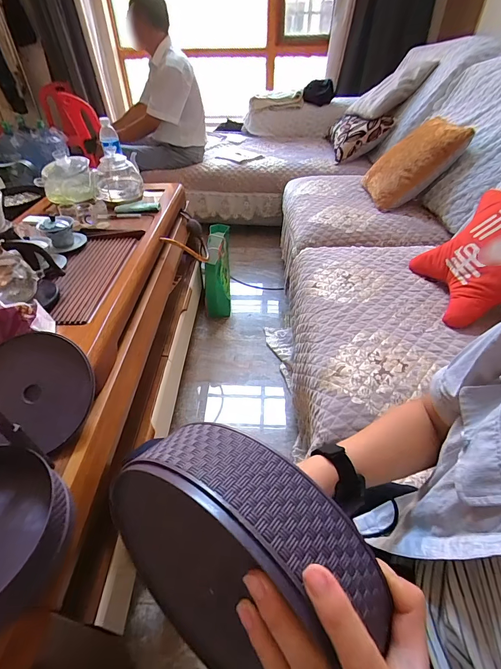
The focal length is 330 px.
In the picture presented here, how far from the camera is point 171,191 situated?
4.239 feet

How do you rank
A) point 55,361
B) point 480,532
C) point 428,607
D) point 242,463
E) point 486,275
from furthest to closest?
point 486,275
point 55,361
point 428,607
point 480,532
point 242,463

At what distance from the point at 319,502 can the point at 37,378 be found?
54.3cm

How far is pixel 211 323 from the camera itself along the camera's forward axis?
1526mm

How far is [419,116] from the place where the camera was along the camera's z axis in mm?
1770

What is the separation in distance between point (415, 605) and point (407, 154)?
1633mm

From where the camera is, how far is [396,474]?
0.382m

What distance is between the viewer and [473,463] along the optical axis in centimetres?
27.1

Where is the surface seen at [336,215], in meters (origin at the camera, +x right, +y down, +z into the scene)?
(0.367, -0.505, 1.397)

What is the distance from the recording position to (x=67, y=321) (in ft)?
2.257

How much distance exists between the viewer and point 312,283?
104.5cm

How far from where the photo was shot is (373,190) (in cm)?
150.5

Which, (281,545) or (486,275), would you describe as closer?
(281,545)

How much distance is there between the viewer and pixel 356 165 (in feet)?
6.646

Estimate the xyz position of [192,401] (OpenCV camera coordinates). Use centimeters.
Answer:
(-21.4, 24.5, 120.3)

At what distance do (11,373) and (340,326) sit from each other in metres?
0.717

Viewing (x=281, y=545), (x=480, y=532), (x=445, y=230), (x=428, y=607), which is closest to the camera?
(x=281, y=545)

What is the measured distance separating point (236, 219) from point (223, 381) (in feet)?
4.368

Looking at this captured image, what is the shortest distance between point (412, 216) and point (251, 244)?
116.5 centimetres

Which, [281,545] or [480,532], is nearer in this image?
[281,545]

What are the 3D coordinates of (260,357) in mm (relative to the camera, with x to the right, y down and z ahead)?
(43, 94, 1362)

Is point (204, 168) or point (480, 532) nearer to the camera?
point (480, 532)

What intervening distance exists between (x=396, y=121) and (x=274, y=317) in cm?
143.1
